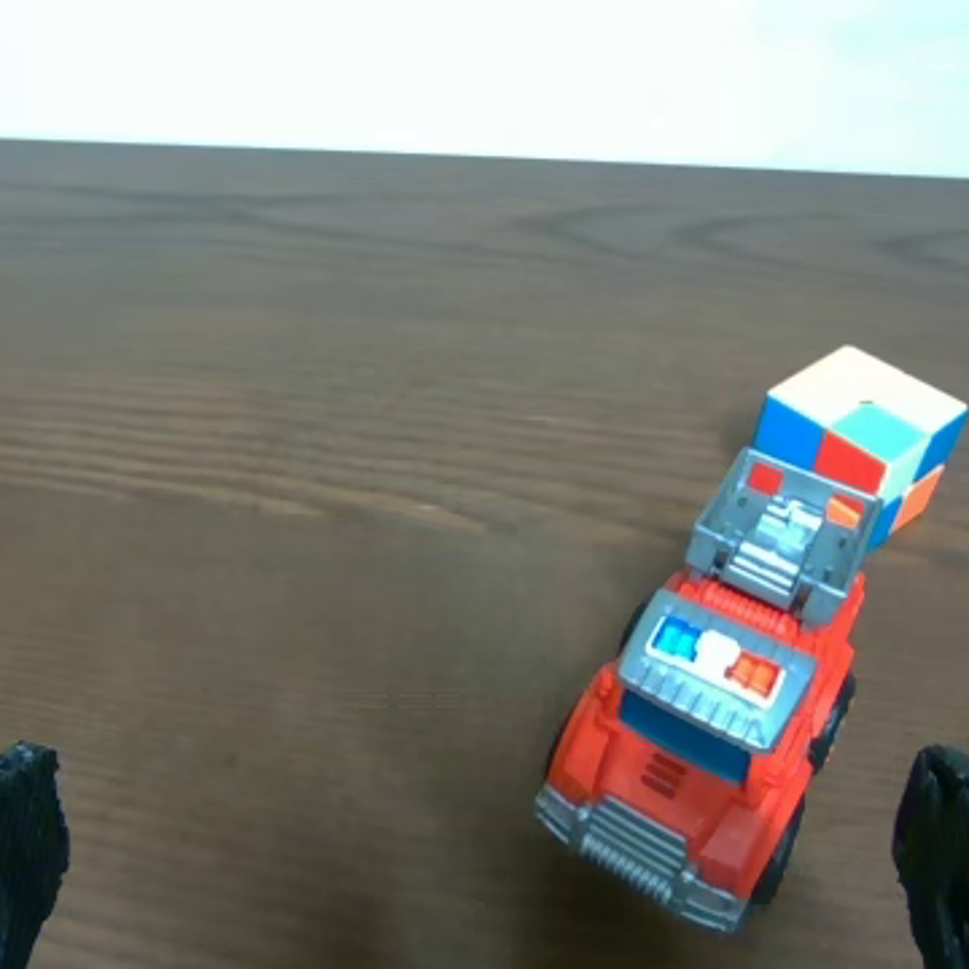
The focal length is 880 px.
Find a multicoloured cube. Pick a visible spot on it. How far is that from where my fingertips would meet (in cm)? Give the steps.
Where the fingertips would meet: pixel (458, 796), depth ~ 9.5 cm
Multicoloured cube: pixel (857, 421), depth ~ 29.4 cm
Ahead = object depth - fingertip depth = 29.4 - 9.5 = 19.9 cm
Right of the fingertips ~ 13.3 cm
Down from the fingertips ~ -5.6 cm
Straight-line distance = sqrt(ahead**2 + right**2 + down**2) = sqrt(19.9**2 + 13.3**2 + (-5.6)**2) = 24.6 cm
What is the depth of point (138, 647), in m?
0.291
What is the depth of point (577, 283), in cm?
46.1
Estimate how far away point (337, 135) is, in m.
0.597
